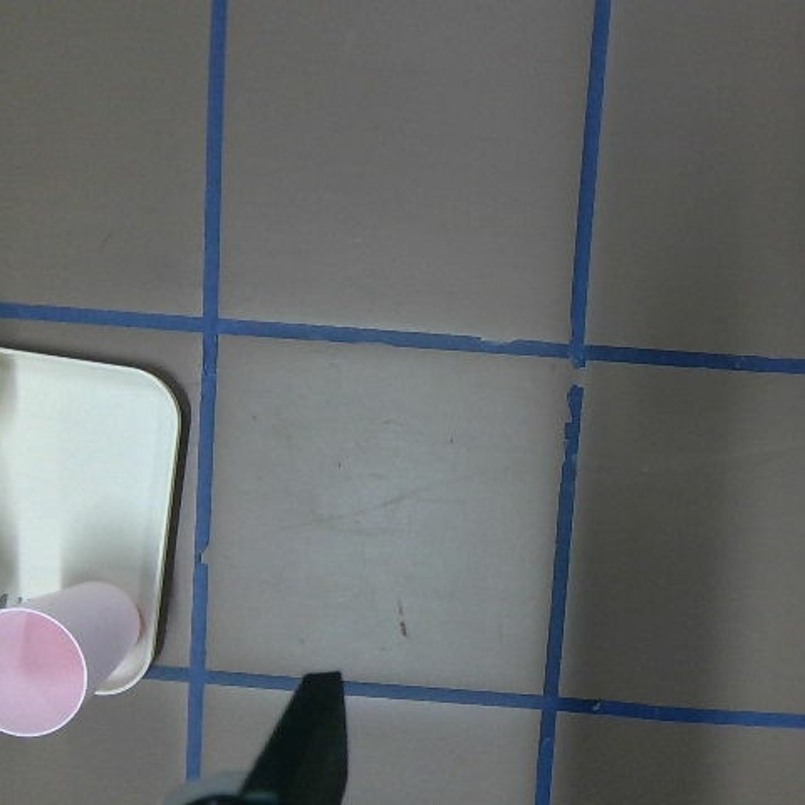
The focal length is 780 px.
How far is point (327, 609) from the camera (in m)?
0.53
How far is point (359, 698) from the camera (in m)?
0.53
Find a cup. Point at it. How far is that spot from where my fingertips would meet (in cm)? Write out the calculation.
Where the fingertips would meet: pixel (578, 684), depth ≈ 16.0 cm
Cup: pixel (49, 649), depth ≈ 48.2 cm
Forward = object depth - fingertip depth = 48.2 - 16.0 = 32.2 cm
Right of the fingertips ≈ -30.4 cm
Down from the fingertips ≈ 9.5 cm
Total distance = √(forward² + right² + down²) = √(32.2² + (-30.4)² + 9.5²) = 45.3 cm
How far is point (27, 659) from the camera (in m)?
0.46
